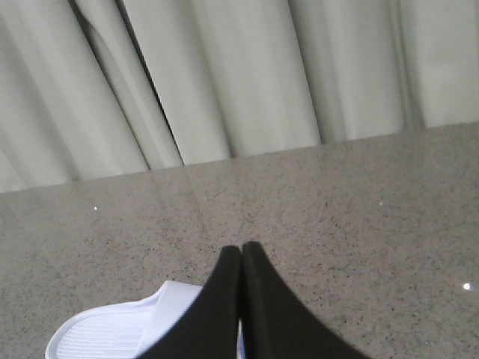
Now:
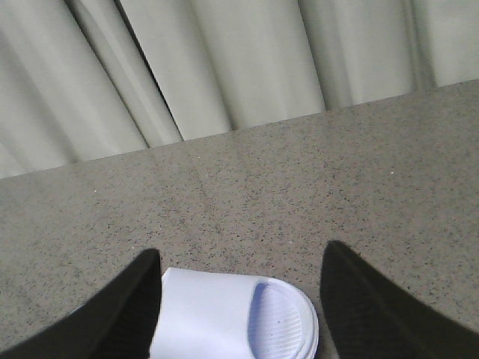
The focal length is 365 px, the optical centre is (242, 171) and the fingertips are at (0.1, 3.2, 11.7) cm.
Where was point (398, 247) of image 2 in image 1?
[384, 272]
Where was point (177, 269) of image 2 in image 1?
[174, 282]
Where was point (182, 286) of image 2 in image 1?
[178, 297]
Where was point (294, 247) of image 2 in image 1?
[286, 268]
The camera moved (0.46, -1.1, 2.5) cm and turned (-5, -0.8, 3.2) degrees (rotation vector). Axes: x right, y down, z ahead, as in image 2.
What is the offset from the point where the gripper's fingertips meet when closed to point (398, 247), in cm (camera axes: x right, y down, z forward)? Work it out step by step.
Same point in image 1: (384, 272)
Lens distortion: small
Corrected for the turn = (384, 272) rotated by (5, 0.8, -3.2) degrees = (392, 231)
Parallax in y = 231 − 247 = -16 px
Pixels from centre = 231 − 171 = 60 px
Depth = (focal length × move down − pixels from centre × move ahead) / parallax = (365 × (-1.1) − 60 × 2.5) / (-16) = (-401.5 − 150) / (-16) = -551.5 / (-16) = 34.5 cm
Right of the camera ≈ 14.6 cm
Down from the camera ≈ 7.1 cm
Offset = (right, down, depth) − fingertips = (14.6, 7.1, 34.5) − (0.1, 3.2, 11.7) = (14.5, 3.9, 22.8) cm
Is that point where the fingertips would close? no
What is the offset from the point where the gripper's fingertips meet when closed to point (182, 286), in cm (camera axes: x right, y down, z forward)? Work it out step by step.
Same point in image 1: (178, 297)
Lens distortion: small
Corrected for the turn = (178, 297) rotated by (5, 0.8, -3.2) degrees = (191, 265)
Parallax in y = 265 − 286 = -21 px
Pixels from centre = 265 − 171 = 94 px
Depth = (focal length × move down − pixels from centre × move ahead) / parallax = (365 × (-1.1) − 94 × 2.5) / (-21) = (-401.5 − 235) / (-21) = -636.5 / (-21) = 30.3 cm
Right of the camera = (x − centre x) × depth / focal length = (182 − 242) × 30.3 / 365 = -5.0 cm
Down from the camera = (y − centre y) × depth / focal length = (286 − 171) × 30.3 / 365 = 9.5 cm
Offset = (right, down, depth) − fingertips = (-5.0, 9.5, 30.3) − (0.1, 3.2, 11.7) = (-5.1, 6.3, 18.6) cm
Is that point where the fingertips would close? no
